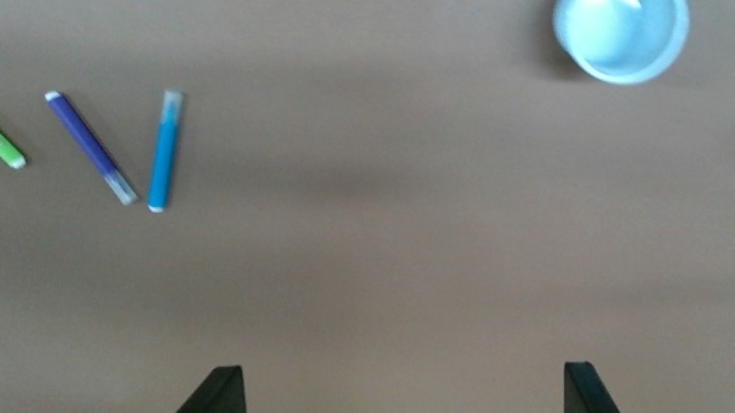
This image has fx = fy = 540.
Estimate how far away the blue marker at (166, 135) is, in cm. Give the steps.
True span: about 13.3 cm
Opposite edges: (155, 212), (174, 90)
Span in pixels = sqrt((174 - 155)^2 + (212 - 90)^2) = 123 px
Distance = focal length * true span / span in pixels = 540 * 13.3 / 123 = 58.4 cm
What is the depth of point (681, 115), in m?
0.528
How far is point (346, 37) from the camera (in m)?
0.522
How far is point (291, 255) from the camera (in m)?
0.594
